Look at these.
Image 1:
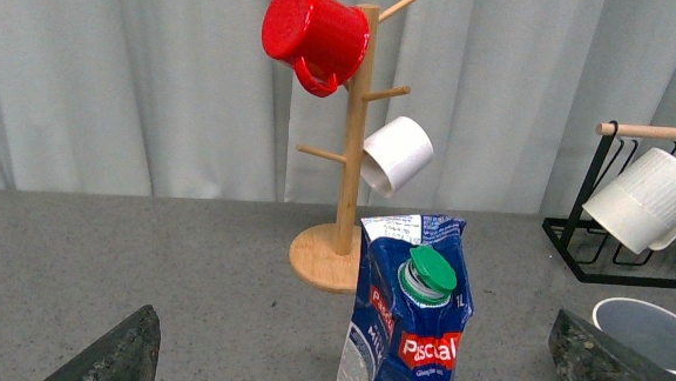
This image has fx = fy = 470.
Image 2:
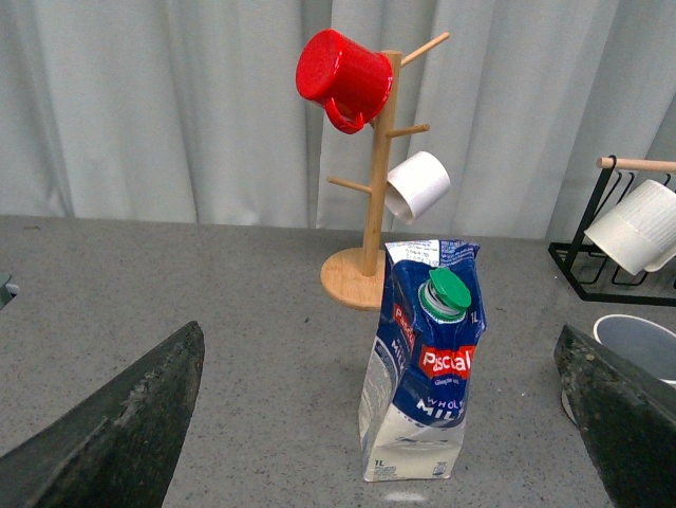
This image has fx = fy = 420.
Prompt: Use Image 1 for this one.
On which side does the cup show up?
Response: right

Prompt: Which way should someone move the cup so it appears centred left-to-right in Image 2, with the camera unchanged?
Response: left

